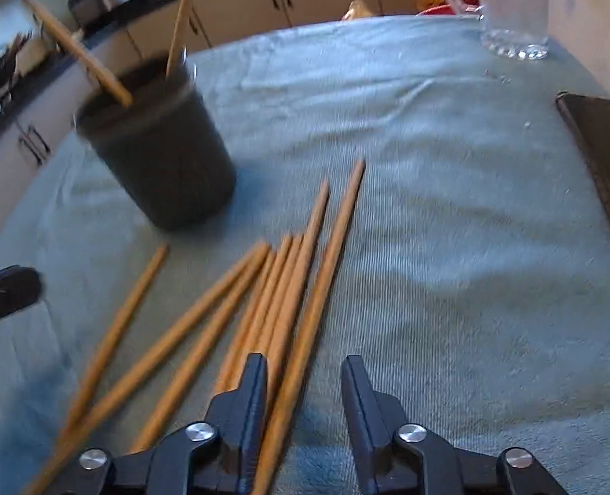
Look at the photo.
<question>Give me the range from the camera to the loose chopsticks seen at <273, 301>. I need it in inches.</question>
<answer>It's 7.0 in away.</answer>
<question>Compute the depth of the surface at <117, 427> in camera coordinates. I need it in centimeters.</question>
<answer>Estimated at 15.6 cm.</answer>
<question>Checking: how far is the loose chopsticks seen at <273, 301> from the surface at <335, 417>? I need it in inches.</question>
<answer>Looks like 2.6 in.</answer>
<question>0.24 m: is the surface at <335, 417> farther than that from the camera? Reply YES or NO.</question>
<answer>NO</answer>
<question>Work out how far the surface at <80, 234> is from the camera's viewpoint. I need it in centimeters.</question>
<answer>27.3 cm.</answer>
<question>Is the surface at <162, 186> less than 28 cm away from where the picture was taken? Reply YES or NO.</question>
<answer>YES</answer>
